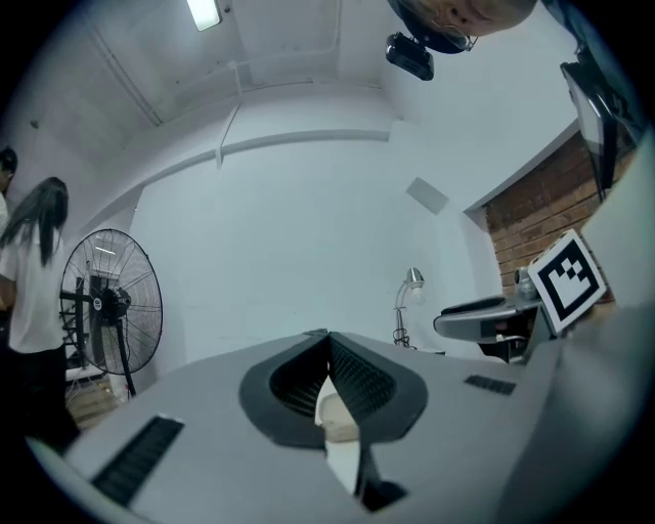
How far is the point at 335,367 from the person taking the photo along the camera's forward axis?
8.9cm

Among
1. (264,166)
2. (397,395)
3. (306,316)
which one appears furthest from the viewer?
(264,166)

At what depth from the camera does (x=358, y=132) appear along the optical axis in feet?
2.900

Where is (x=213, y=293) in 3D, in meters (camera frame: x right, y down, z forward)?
(-0.578, 0.170, 0.675)

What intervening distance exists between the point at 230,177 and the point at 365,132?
960 mm

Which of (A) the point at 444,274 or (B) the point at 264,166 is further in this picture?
(B) the point at 264,166

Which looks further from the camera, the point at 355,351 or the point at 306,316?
the point at 306,316

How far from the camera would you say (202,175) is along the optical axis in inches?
33.19

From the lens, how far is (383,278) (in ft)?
2.309

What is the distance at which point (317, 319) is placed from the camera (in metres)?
0.658

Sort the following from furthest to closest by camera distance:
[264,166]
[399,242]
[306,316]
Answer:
[264,166], [399,242], [306,316]

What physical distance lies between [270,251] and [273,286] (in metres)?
0.170

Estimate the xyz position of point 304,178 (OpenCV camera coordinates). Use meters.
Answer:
(-0.131, -0.470, 0.827)

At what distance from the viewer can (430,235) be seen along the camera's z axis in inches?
29.98

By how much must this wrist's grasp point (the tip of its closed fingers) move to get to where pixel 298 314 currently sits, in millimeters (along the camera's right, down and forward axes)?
(-136, 192, 552)

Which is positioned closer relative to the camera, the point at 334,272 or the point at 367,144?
the point at 334,272

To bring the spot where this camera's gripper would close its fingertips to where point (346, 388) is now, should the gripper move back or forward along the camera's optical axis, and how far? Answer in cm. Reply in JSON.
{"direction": "back", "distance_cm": 3.4}

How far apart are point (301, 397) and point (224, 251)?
0.848m

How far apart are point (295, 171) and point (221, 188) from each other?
481 millimetres

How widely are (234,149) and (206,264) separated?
0.833m

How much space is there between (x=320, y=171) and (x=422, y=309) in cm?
93.5

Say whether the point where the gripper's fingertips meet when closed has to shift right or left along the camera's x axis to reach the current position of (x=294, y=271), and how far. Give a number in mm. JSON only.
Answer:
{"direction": "left", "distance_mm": 161}

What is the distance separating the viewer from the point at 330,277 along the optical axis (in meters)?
0.702

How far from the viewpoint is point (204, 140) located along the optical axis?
33.86 inches

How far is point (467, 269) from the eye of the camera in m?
0.593

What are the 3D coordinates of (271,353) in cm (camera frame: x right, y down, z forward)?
(-2.7, 4.6, 6.7)

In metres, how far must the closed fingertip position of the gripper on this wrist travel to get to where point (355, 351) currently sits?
0.039
